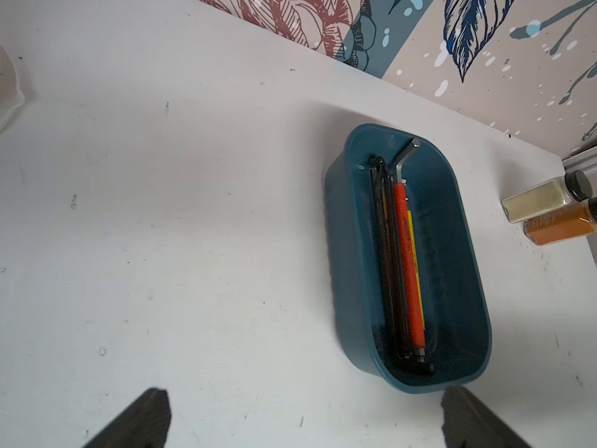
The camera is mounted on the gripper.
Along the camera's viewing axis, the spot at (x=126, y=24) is 30.7 centimeters out.
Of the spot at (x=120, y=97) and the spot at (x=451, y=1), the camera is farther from the spot at (x=451, y=1).
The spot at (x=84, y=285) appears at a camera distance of 22.6 centimeters.
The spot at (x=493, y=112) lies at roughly 56.3 centimeters from the camera.
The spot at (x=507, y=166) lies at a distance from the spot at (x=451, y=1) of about 31.2 centimeters.
